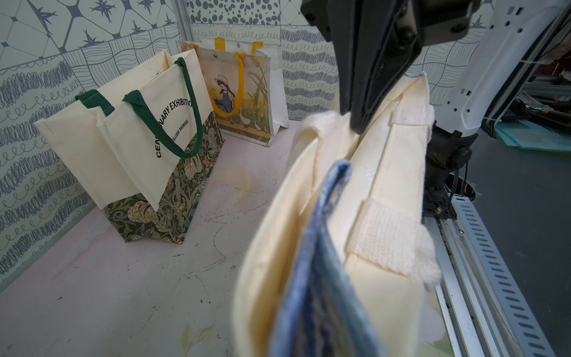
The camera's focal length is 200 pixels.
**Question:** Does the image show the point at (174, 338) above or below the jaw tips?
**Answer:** In the image, the point at (174, 338) is below the jaw tips.

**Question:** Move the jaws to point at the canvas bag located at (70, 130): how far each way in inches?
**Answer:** To point right at the canvas bag located at (70, 130), I need to shift 10.6 in to the left and 0.7 in up.

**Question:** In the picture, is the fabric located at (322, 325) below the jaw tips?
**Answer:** Yes.

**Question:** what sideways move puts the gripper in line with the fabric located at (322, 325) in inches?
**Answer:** With respect to the gripper tips, the lateral displacement of the fabric located at (322, 325) is 0.6 in to the right.

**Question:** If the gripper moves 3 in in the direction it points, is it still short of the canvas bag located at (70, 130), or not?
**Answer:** yes

